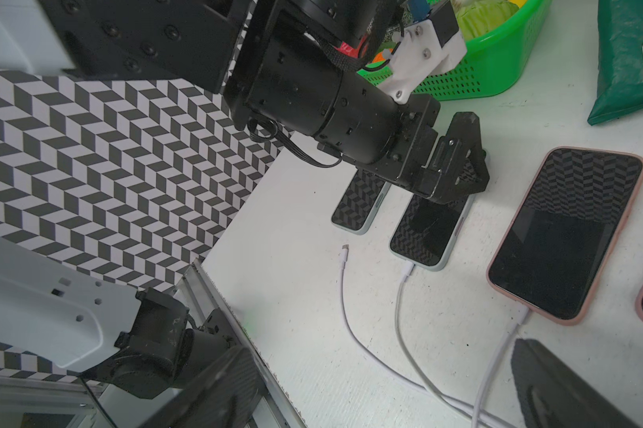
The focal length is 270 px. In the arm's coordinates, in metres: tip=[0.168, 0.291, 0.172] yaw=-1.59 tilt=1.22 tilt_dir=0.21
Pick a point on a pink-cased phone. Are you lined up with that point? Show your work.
Pink-cased phone: at (564, 232)
Where the gripper would land, going straight down: (472, 396)
Gap right in the picture ≈ 0.103 m
Gap up in the picture ≈ 0.100 m
Picture right, in the arm's axes = (cos(yaw), sin(yaw)) = (cos(-1.59), sin(-1.59)) = (-0.019, -1.000)
Picture up, in the arm's axes = (-sin(yaw), cos(yaw)) = (1.000, -0.019)
Move = gap right * picture right + gap up * picture up = 0.103 * (-0.019, -1.000) + 0.100 * (1.000, -0.019) = (0.098, -0.105) m
New position = tip + move = (0.168, 0.291) + (0.098, -0.105) = (0.266, 0.186) m
Distance to move = sqrt(0.098^2 + (-0.105)^2) = 0.144 m
Lined up (within 0.02 m)? 0.144 >= 0.02, so no
